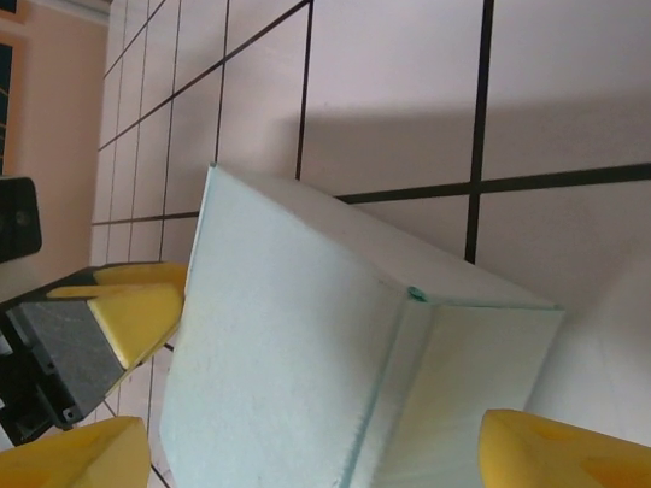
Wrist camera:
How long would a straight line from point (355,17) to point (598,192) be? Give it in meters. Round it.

0.13

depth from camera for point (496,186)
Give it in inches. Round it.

6

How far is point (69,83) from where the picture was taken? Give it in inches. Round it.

26

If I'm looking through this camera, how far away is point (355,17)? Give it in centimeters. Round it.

20

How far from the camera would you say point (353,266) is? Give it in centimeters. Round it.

11

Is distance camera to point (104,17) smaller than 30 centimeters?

No.

